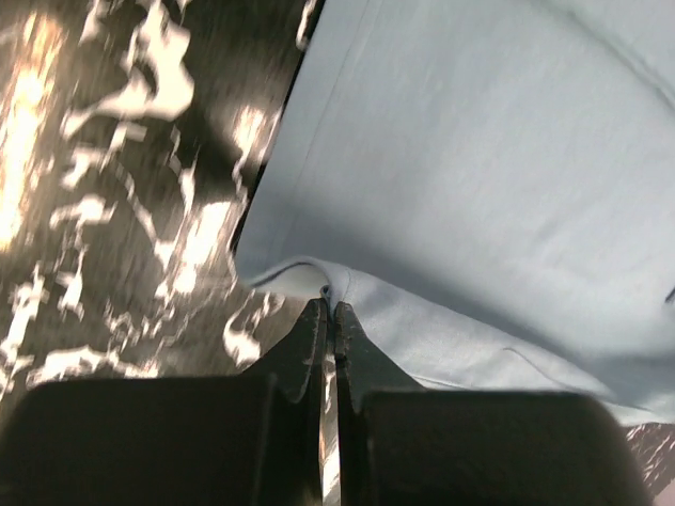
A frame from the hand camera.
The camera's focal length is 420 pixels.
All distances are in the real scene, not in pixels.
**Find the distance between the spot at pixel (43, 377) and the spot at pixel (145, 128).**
approximately 5.1 inches

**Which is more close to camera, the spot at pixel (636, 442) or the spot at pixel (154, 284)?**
the spot at pixel (154, 284)

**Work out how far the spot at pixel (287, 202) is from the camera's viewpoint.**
approximately 7.8 inches

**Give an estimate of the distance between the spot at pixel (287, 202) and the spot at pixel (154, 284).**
approximately 2.9 inches

